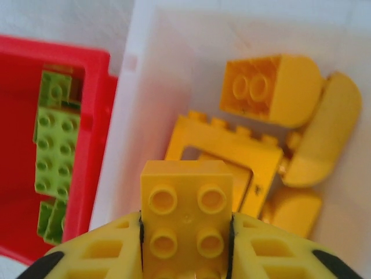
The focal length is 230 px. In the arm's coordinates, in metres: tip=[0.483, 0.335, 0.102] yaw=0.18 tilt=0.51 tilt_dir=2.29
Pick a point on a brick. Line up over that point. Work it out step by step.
Brick: at (186, 215)
Where the gripper would land: (186, 226)
Offset right in the image ≈ 0.004 m
Offset up in the image ≈ 0.010 m
Image right, in the arm's axes = (cos(yaw), sin(yaw)) = (cos(0.18), sin(0.18)) = (0.984, 0.179)
Image up, in the arm's axes = (-sin(yaw), cos(yaw)) = (-0.179, 0.984)
Move = offset right × image right + offset up × image up = 0.004 × (0.984, 0.179) + 0.010 × (-0.179, 0.984) = (0.002, 0.011) m
New position = tip + move = (0.483, 0.335) + (0.002, 0.011) = (0.485, 0.346) m
Length of the move = √(0.002² + 0.011²) = 0.011 m
Lined up before moving (within 0.02 m)? 0.011 < 0.02, so yes
